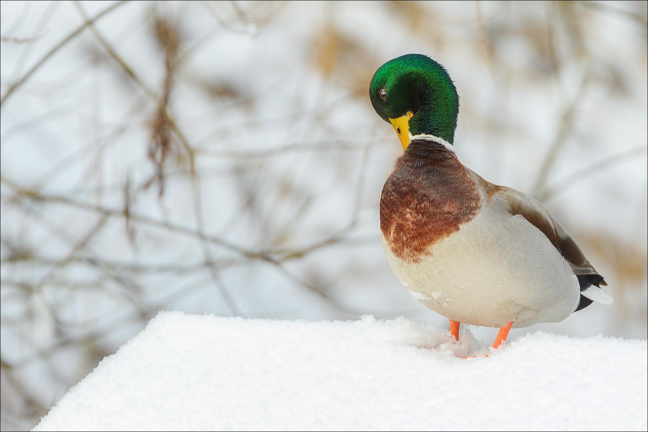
**Question:** Guess how far the duck at (468, 219) is from the lens.
**Answer:** 76.1 cm

